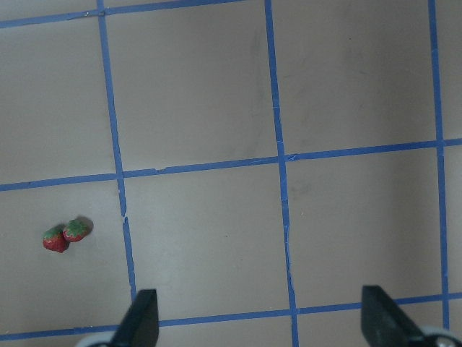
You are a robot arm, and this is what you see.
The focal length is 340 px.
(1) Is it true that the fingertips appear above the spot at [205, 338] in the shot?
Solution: yes
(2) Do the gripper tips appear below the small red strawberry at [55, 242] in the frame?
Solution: yes
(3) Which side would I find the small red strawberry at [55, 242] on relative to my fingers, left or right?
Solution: left
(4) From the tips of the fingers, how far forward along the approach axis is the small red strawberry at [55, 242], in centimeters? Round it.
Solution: 32
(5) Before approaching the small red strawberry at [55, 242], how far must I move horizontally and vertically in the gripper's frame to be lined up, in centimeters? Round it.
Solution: left: 27, down: 7
